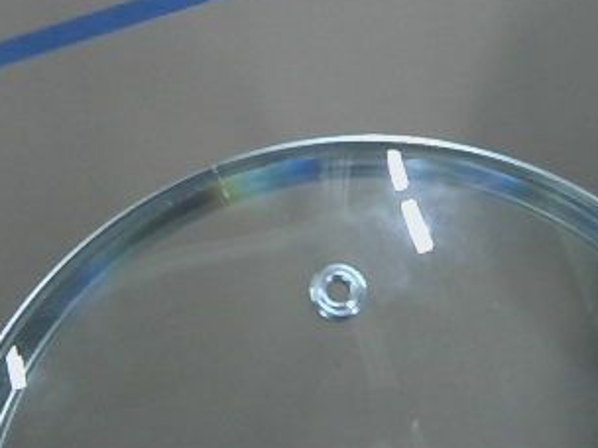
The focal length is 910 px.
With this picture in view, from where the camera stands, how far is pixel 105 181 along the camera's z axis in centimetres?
37.5

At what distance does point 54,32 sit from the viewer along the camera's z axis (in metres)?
0.376

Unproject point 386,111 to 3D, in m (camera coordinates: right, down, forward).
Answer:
(0.036, -0.046, 0.368)

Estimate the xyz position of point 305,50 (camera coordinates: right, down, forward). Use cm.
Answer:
(0.3, -7.1, 37.0)

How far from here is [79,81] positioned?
0.375 metres

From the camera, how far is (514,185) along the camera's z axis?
226 millimetres

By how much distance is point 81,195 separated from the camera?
375 mm

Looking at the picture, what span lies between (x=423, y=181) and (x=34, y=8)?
0.215 metres

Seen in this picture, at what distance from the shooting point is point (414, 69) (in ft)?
1.204

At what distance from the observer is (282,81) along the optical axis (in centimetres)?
37.0

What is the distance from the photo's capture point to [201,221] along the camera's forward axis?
241mm

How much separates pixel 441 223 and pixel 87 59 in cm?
19.3

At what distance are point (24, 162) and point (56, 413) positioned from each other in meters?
0.167

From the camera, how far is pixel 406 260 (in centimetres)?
25.5

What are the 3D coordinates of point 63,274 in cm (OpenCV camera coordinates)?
(-5.8, 1.2, 22.8)
